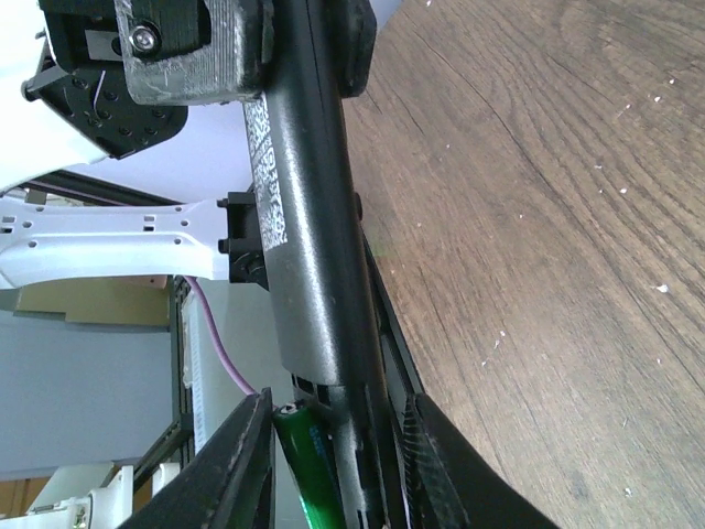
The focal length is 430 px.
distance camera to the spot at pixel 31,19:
24.1 cm
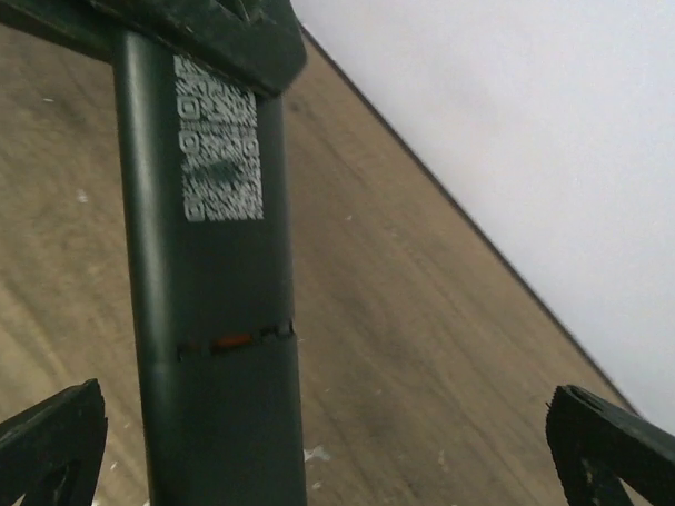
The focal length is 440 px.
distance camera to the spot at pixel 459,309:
37.8 cm
